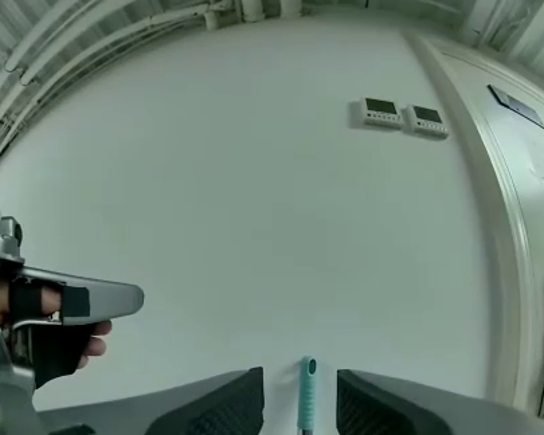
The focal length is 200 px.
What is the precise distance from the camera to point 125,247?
1.225ft

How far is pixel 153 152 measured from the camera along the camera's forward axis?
476 mm

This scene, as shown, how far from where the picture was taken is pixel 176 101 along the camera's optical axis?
563mm

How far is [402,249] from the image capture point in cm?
28.8

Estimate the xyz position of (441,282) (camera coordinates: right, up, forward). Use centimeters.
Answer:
(27.6, -9.4, 25.3)

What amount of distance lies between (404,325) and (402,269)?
0.294 feet

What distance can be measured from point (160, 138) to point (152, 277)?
34.8 cm

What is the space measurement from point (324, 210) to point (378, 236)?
100 millimetres

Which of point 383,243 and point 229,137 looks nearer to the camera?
point 383,243

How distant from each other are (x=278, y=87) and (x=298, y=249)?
0.431 meters

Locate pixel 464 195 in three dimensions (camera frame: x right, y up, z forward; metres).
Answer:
(0.378, 0.067, 0.313)

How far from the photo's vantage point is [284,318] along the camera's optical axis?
0.270m

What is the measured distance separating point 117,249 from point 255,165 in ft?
1.076

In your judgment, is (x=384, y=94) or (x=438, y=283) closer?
(x=438, y=283)

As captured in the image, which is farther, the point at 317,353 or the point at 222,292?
the point at 222,292

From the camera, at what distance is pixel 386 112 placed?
411mm

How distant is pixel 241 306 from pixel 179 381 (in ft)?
0.539

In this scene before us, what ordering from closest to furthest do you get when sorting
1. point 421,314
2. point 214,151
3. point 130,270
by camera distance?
point 421,314 < point 130,270 < point 214,151

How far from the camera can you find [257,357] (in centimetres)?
24.9

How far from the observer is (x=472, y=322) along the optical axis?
212 millimetres

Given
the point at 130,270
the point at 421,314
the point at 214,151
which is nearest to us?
the point at 421,314

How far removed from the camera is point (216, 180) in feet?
1.303

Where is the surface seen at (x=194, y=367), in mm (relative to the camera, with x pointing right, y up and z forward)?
(-129, -222, 253)
